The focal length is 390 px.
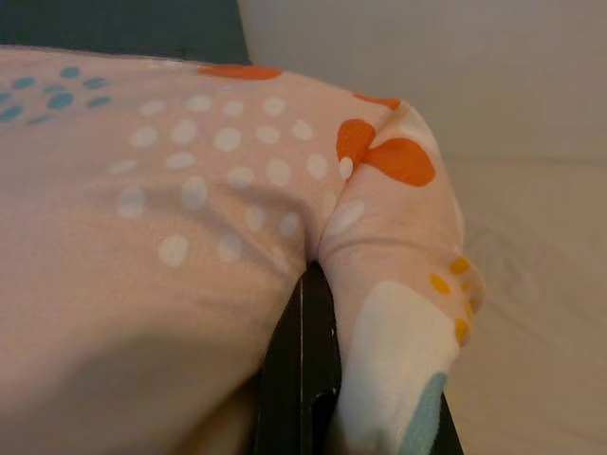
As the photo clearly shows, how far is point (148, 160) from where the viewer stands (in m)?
0.094

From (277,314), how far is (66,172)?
0.060 metres

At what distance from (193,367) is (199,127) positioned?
64 mm

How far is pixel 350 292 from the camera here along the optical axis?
7.7cm

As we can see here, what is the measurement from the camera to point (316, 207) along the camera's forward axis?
0.327ft

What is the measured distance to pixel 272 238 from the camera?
9.3 centimetres

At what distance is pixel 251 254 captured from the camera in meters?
0.088

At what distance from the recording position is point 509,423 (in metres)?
0.405

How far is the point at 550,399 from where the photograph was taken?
0.420 meters

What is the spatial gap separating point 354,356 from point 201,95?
0.296ft

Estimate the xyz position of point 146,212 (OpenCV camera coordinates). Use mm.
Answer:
(-34, -2, 83)

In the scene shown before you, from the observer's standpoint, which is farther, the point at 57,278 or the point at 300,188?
the point at 300,188

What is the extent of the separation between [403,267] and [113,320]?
0.057 m

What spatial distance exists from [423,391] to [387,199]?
0.176 feet

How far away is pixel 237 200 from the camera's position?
9.2 centimetres

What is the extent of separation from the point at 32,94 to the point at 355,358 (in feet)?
0.413

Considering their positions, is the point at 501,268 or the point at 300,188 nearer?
the point at 300,188

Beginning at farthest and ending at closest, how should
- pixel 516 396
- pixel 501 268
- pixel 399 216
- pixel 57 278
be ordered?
pixel 501 268
pixel 516 396
pixel 399 216
pixel 57 278

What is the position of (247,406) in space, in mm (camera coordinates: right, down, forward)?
(-11, 34, 72)

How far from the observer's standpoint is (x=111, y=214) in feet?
0.267

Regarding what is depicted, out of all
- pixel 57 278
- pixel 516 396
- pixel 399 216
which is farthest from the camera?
pixel 516 396

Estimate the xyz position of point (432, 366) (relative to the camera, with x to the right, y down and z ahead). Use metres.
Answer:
(0.021, 0.024, 0.063)
